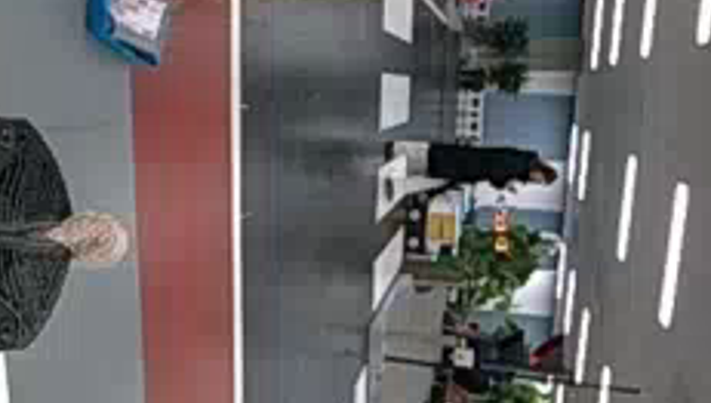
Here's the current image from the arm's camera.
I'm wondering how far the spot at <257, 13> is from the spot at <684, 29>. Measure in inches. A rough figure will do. 189
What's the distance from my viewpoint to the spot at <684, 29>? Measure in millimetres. 6457
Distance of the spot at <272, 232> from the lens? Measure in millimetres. 3668
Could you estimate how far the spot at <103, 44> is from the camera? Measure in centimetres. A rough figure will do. 195
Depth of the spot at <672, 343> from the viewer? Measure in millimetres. 5942
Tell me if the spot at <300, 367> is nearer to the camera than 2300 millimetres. no
